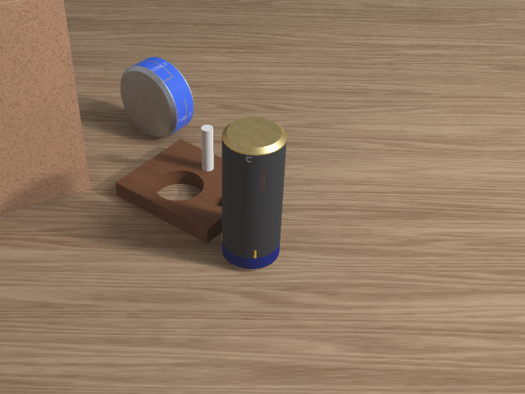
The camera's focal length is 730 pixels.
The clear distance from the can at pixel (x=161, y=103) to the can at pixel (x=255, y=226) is 15.6 centimetres.
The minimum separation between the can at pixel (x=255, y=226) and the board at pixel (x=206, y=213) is 1.3 centimetres.
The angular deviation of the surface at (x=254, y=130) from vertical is 90 degrees.
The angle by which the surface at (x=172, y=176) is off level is 89 degrees.
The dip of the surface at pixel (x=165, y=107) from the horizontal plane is 89 degrees.
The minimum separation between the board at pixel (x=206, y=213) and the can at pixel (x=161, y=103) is 1.2 centimetres.
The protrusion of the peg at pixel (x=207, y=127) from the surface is 4.9 centimetres.
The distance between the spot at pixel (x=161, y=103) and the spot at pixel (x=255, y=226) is 22.2 centimetres.
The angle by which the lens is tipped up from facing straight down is 52 degrees.
